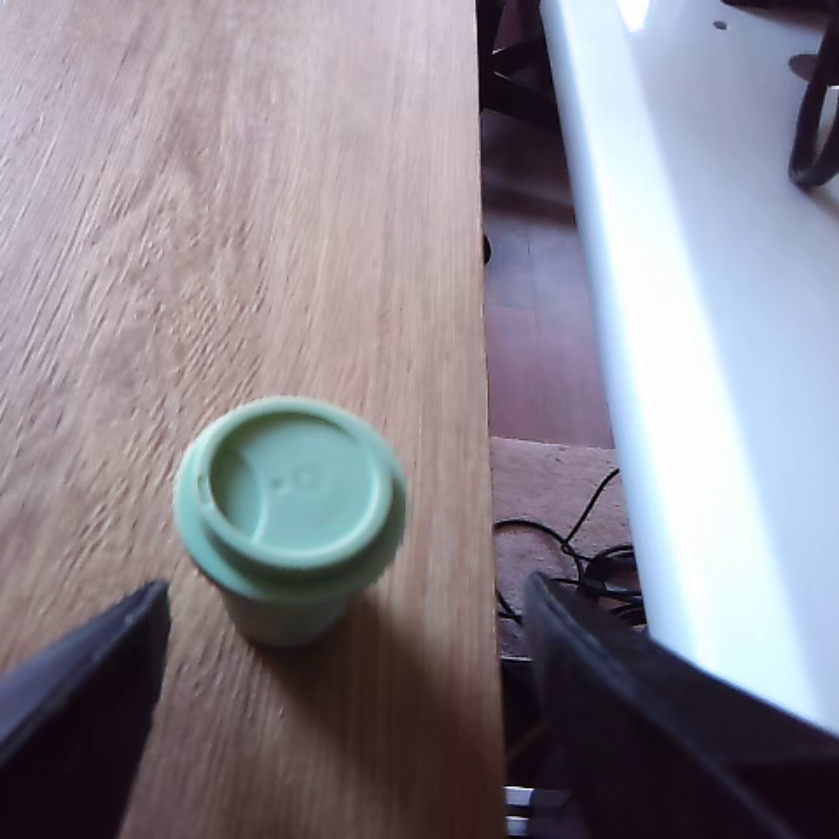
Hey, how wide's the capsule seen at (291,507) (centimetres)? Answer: 3.4 cm
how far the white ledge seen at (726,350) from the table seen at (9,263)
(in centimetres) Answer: 17.7 cm
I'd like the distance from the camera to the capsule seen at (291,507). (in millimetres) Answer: 118 mm
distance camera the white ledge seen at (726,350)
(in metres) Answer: 0.193 m
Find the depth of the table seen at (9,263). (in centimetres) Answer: 20.0 cm
